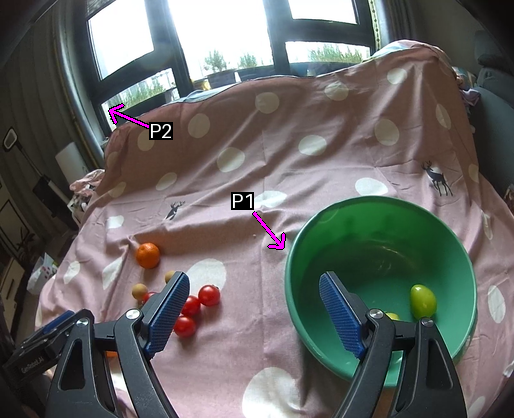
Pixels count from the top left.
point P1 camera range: 24.1cm
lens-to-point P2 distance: 95.8cm
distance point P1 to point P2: 151.7cm
